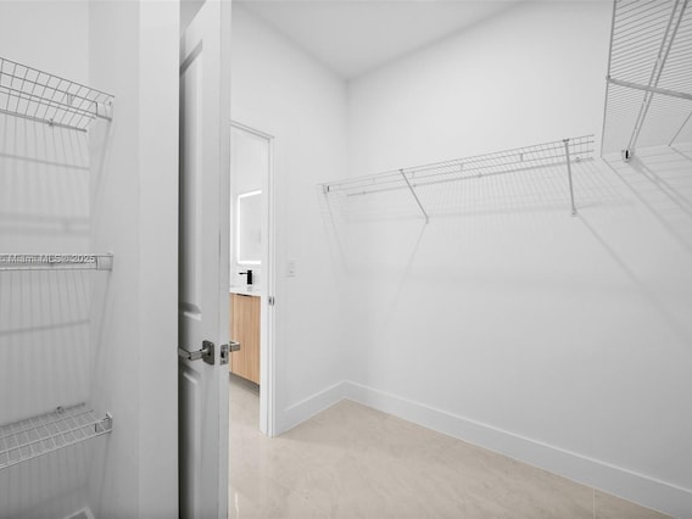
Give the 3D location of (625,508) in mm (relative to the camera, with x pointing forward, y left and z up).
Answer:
(1687, -1344, -1204)

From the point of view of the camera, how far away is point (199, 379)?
1069 mm

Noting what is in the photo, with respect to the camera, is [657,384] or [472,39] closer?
[657,384]

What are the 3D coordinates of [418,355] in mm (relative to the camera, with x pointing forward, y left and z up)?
(2463, -520, -697)

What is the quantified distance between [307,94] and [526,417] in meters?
2.59

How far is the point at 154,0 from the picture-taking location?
99 cm

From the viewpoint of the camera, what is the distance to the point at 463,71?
2.27 meters

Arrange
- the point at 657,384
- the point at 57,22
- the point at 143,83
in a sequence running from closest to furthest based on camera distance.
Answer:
the point at 143,83 < the point at 57,22 < the point at 657,384

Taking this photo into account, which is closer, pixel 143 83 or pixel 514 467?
pixel 143 83

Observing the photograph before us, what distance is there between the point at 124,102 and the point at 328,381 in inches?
89.3

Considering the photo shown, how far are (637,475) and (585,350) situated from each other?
24.1 inches

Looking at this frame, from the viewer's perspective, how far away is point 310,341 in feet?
8.17

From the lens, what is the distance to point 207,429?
102 centimetres

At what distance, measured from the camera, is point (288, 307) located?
2317 millimetres

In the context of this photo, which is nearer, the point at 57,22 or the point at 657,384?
the point at 57,22

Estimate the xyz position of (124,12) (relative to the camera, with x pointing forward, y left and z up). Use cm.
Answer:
(104, 72, 80)

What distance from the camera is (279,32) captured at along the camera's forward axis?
2.24 metres

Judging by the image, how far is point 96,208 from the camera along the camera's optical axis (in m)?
1.24

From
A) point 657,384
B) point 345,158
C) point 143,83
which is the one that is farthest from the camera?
point 345,158

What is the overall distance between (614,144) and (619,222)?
39 cm

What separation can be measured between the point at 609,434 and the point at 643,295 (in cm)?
74

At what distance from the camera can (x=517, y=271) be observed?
6.78 ft

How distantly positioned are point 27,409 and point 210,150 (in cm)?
118
